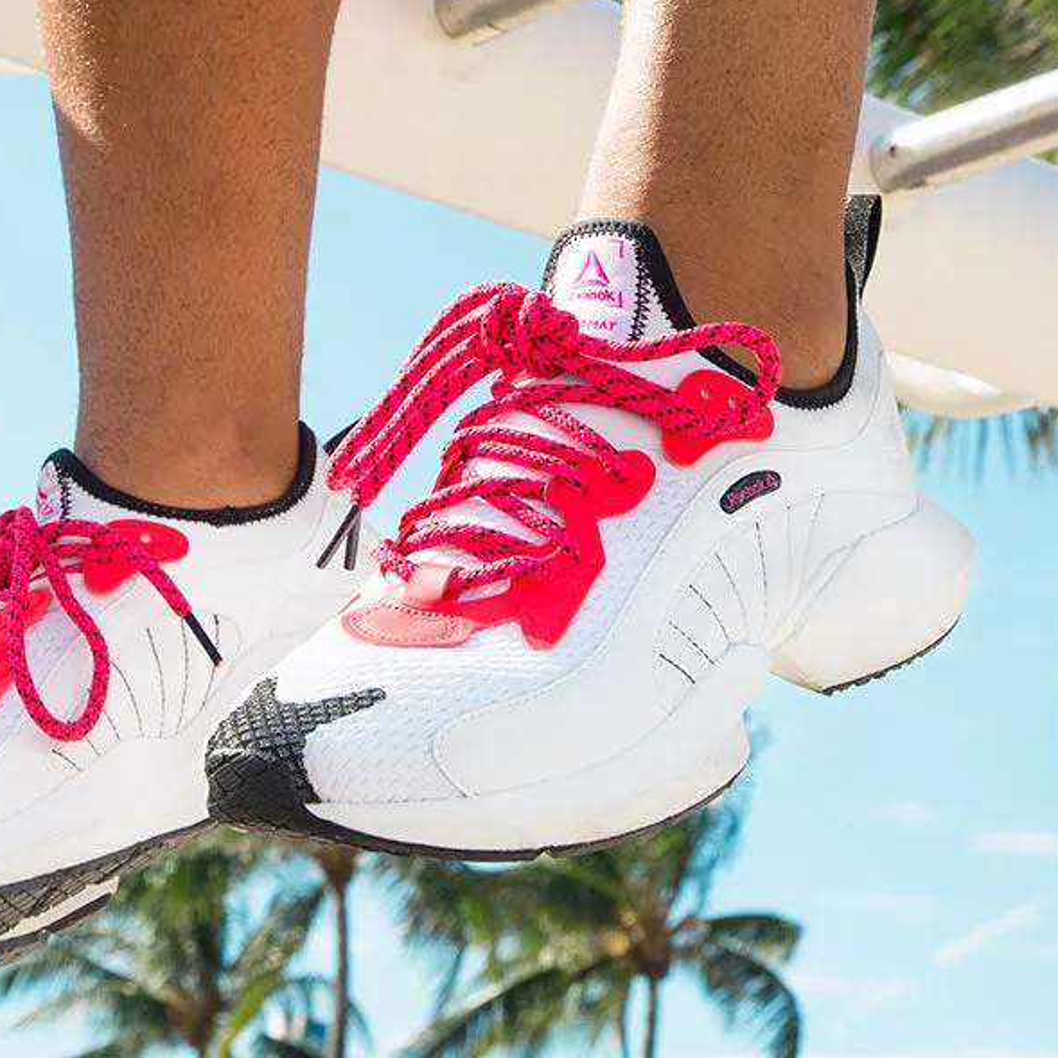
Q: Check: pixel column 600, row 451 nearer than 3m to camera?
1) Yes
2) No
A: 1)
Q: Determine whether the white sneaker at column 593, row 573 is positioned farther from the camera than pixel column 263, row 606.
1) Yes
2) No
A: 2)
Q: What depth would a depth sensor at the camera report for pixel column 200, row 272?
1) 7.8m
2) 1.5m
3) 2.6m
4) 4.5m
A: 2)
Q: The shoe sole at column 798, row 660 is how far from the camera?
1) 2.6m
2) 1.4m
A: 2)
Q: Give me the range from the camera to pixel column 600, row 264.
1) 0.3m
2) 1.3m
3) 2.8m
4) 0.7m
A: 2)
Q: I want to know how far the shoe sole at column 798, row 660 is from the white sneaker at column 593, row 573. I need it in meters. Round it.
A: 0.1m
